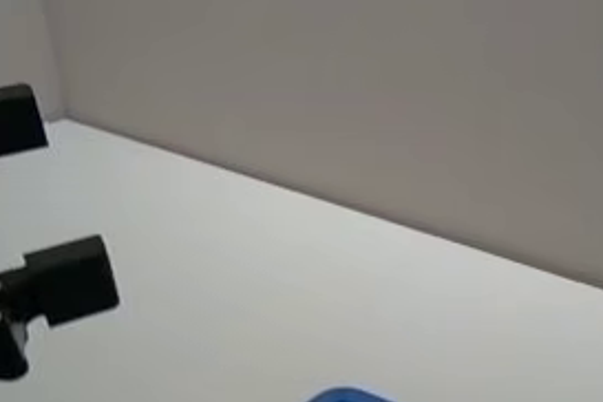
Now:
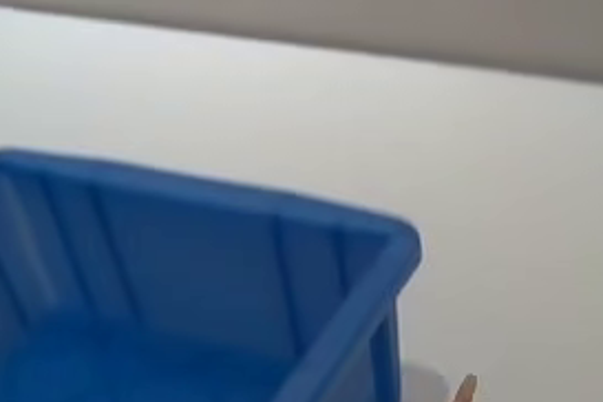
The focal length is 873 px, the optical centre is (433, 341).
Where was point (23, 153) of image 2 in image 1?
[365, 396]
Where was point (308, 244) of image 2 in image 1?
out of view
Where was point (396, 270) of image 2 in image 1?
out of view
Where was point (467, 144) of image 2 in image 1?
out of view
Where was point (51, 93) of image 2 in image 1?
[360, 295]
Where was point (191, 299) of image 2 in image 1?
out of view
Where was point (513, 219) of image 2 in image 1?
out of view
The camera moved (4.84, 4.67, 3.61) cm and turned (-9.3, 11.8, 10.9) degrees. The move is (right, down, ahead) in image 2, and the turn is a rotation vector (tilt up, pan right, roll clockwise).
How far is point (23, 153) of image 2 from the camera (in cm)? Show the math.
Same point in image 1: (365, 396)
Lens distortion: small
With the camera's turn undone = (365, 396) rotated by (9.3, -11.8, -10.9) degrees = (177, 284)
Shift in x = 177 − 23 = 154 px
Pixels from centre = 177 − 433 = -256 px
Depth = (focal length × move right − pixels from centre × move ahead) ÷ shift = (873 × 4.84 − (-256) × 3.61) ÷ 154 = (4225.32 − (-924.16)) ÷ 154 = 5149.48 ÷ 154 = 33.4 cm
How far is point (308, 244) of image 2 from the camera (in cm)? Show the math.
Same point in image 1: out of view, so can't triangulate
Estimated depth ≈ 29.5 cm
